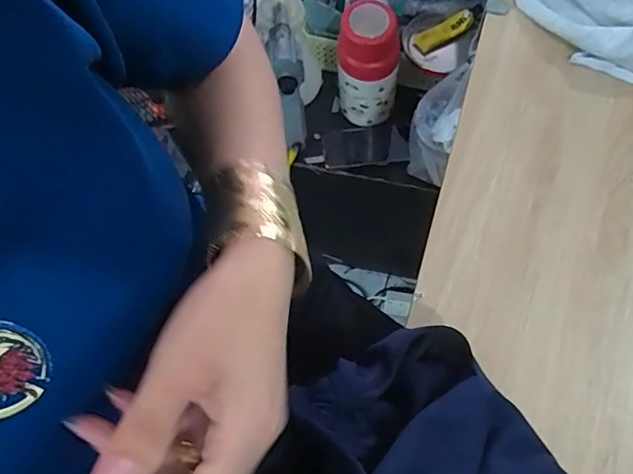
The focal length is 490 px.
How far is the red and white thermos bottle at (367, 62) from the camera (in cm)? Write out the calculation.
Edge pixels: (367, 0), (367, 126)
True size ≈ 21.4 cm
Apparent size = 126 − 0 = 126 px
Distance from the camera = focal length × true size / apparent size = 490 × 21.4 / 126 = 83.2 cm
